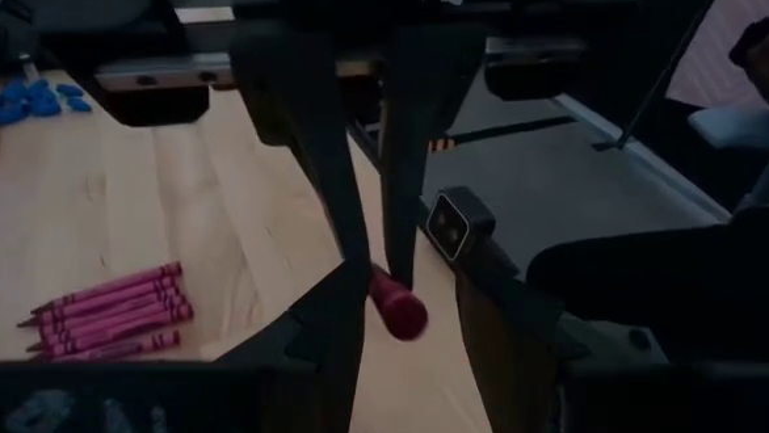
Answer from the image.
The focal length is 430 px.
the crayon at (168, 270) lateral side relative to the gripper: left
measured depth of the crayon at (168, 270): 31.3 cm
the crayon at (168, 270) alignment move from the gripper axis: left 16.7 cm and down 9.8 cm
